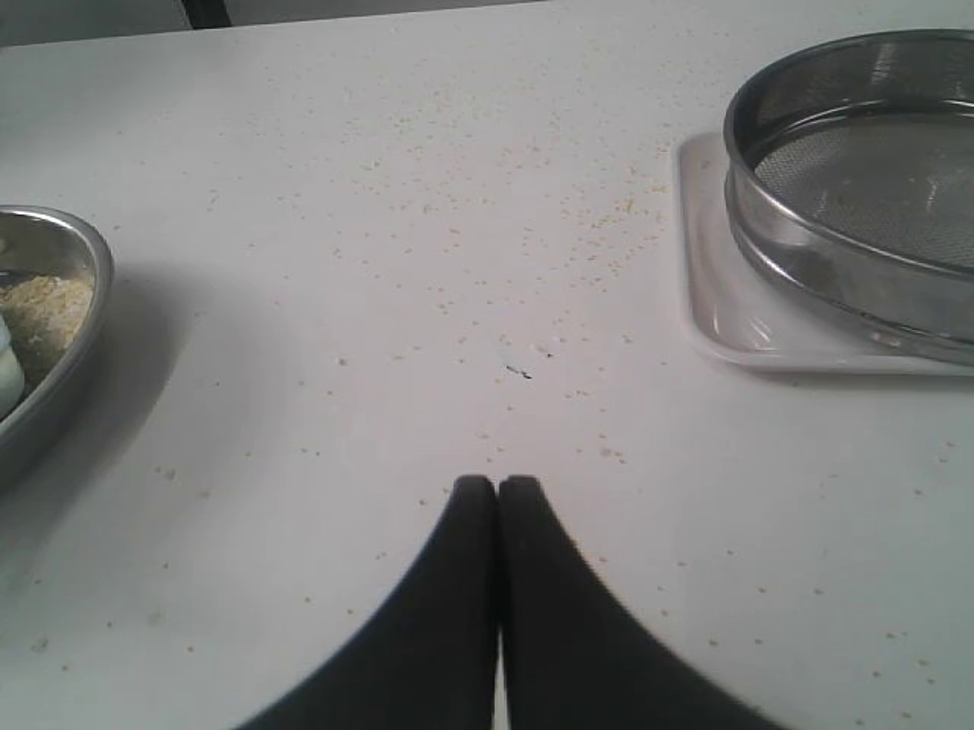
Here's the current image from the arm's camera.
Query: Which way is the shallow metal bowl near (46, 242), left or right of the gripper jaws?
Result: I'd say left.
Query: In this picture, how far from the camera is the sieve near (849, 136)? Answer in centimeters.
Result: Its depth is about 41.0 cm.
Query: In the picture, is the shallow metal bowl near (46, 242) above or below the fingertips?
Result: The shallow metal bowl near (46, 242) appears above the fingertips in the picture.
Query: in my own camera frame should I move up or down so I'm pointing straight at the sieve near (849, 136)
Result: Up, toward the sieve near (849, 136).
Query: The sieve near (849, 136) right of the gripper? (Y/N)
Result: Y
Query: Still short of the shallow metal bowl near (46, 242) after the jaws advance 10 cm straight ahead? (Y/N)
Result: Y
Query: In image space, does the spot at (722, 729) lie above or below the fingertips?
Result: The spot at (722, 729) appears below the fingertips in the picture.
